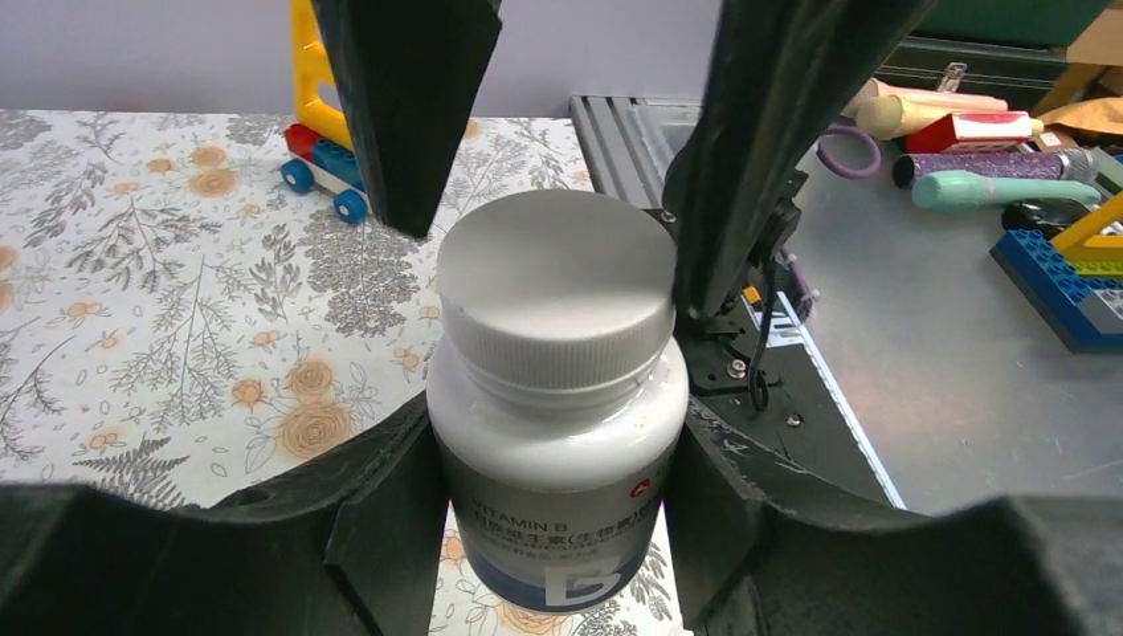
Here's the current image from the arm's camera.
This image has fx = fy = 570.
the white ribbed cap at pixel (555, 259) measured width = 3 cm
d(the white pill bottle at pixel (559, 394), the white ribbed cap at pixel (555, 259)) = 2 cm
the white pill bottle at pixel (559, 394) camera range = 8 cm
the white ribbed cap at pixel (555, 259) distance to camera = 9 cm
